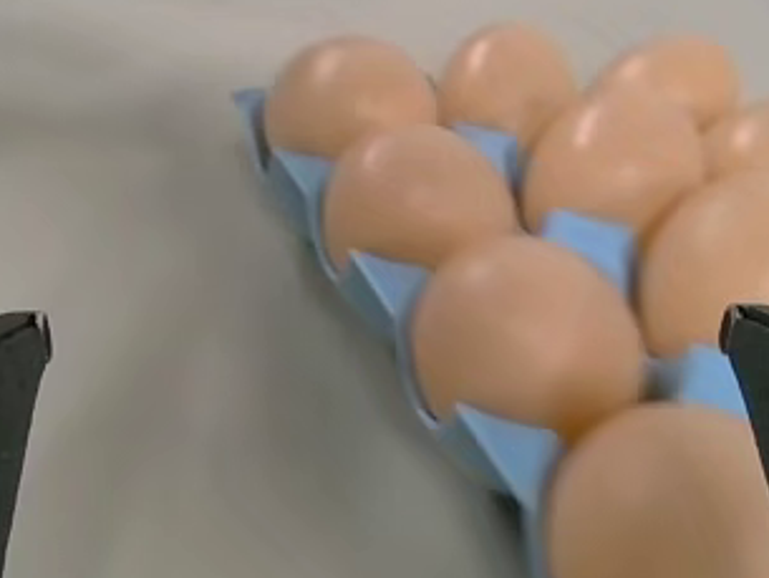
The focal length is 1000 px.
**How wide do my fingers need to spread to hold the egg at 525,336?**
4.2 cm

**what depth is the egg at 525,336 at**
17.5 cm

